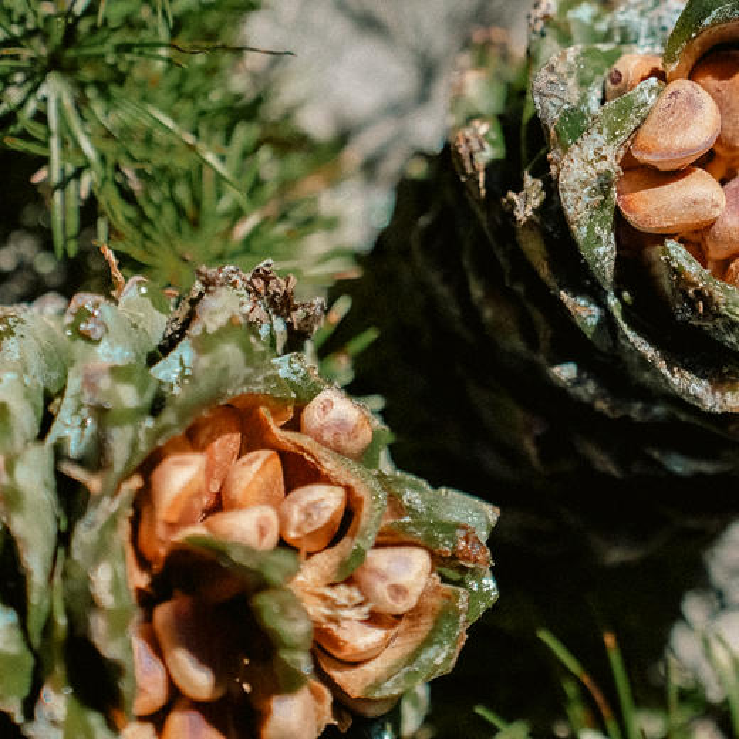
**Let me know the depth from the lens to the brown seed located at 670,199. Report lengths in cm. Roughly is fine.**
about 16 cm

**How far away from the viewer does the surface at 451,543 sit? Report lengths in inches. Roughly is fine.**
about 6 in

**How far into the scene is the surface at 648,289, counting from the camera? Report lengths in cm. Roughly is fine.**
about 17 cm

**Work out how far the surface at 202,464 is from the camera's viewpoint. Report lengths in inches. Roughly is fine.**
about 5 in

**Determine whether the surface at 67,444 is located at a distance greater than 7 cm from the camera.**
yes

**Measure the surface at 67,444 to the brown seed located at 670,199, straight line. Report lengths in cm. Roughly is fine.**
about 7 cm

